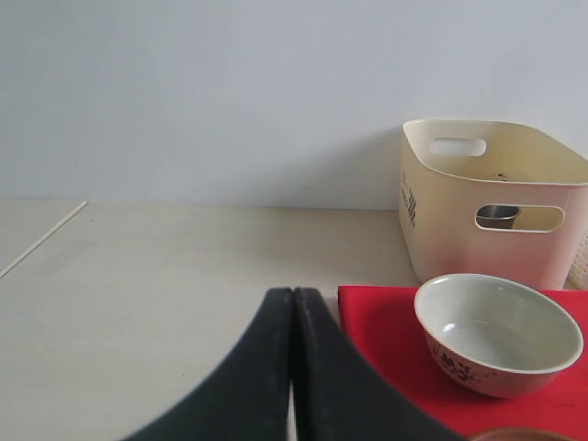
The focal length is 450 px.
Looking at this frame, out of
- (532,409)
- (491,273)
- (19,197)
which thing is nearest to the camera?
(532,409)

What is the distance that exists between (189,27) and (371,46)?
0.245 meters

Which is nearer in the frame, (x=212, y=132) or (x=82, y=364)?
(x=82, y=364)

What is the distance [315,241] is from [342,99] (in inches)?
7.96

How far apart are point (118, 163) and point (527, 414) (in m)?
0.607

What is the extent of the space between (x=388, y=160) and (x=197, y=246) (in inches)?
11.80

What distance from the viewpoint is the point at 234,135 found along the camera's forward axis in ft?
2.192

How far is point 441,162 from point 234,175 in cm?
30.9

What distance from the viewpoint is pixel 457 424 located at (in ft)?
1.102

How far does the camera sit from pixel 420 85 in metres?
0.622

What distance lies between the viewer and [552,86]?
0.613 meters

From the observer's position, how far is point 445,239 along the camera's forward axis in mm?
480

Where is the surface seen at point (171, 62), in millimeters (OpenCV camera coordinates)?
(-168, -191, 632)

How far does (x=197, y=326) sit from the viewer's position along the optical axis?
0.453 m

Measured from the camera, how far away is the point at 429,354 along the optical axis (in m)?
0.402

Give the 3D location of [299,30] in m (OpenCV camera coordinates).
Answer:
(0.009, -0.225, 0.603)

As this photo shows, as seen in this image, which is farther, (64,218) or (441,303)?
(64,218)

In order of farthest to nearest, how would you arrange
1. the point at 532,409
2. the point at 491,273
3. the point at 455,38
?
the point at 455,38
the point at 491,273
the point at 532,409

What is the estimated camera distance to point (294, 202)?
2.312 feet

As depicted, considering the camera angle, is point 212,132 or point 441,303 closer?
point 441,303

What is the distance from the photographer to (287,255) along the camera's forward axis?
1.891ft

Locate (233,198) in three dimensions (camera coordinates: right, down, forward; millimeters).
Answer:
(-91, -2, 705)

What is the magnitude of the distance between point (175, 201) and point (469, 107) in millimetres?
458
